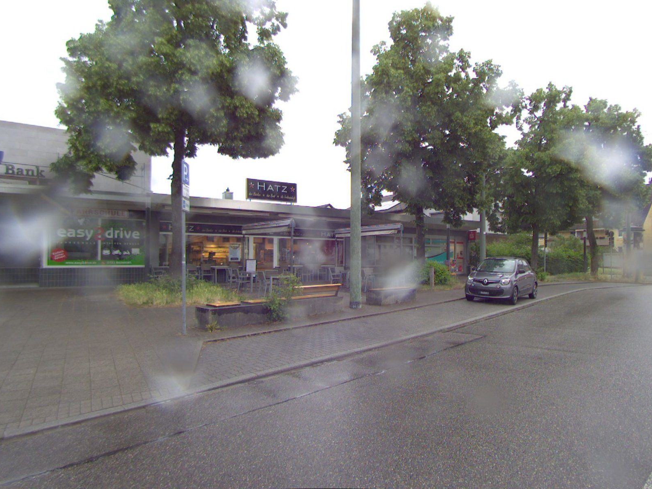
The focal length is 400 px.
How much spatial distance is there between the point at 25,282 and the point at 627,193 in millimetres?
33502

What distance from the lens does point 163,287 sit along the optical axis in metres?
13.0

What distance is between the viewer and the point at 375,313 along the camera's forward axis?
10386 millimetres

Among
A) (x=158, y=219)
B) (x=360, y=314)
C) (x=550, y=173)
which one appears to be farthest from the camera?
(x=550, y=173)

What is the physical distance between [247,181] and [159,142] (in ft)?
28.6

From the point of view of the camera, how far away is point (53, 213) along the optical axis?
16903 millimetres

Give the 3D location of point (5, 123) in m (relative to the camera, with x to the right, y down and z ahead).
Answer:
(-12.44, -4.51, 15.76)

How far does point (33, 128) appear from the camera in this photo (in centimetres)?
1621

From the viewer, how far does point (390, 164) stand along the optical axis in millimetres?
17975

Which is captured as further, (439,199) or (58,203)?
(439,199)

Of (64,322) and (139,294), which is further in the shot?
(139,294)

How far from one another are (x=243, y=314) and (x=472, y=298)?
27.9 ft

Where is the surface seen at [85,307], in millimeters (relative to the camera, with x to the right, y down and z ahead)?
(-6273, 1584, 10540)

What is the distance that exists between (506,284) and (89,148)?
1336cm

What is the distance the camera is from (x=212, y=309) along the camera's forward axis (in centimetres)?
809

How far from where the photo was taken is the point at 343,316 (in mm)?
9818

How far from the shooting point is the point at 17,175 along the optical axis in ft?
50.1

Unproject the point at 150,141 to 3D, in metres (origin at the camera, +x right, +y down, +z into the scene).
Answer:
(-4.91, -2.77, 11.35)

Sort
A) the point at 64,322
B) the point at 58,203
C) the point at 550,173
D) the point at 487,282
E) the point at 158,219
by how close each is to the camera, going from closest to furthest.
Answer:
the point at 64,322, the point at 487,282, the point at 58,203, the point at 158,219, the point at 550,173

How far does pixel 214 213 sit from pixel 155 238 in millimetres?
3054

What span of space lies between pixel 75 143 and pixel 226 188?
15876 millimetres

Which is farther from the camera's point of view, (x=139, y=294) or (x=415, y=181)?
(x=415, y=181)

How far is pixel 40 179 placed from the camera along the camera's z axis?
15444 mm
